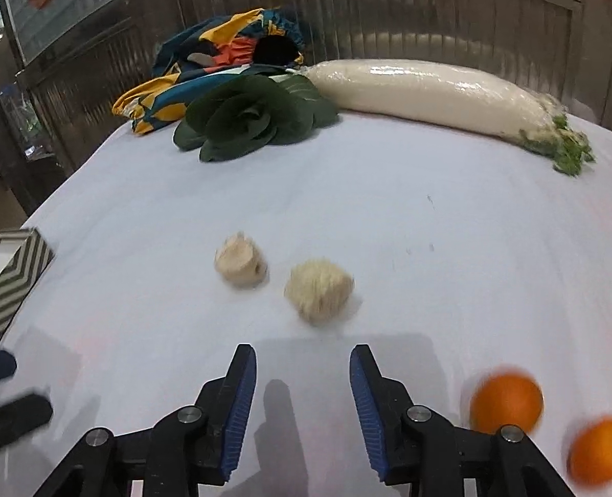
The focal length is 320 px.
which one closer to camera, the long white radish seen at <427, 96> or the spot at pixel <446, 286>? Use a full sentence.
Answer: Weighing the long white radish seen at <427, 96> against the spot at pixel <446, 286> for camera distance, the nearer is the spot at pixel <446, 286>.
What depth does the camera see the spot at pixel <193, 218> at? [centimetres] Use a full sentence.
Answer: The camera is separated from the spot at pixel <193, 218> by 23.6 centimetres.
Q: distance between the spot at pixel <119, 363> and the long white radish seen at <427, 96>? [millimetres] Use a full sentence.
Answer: The direct distance between the spot at pixel <119, 363> and the long white radish seen at <427, 96> works out to 347 millimetres.
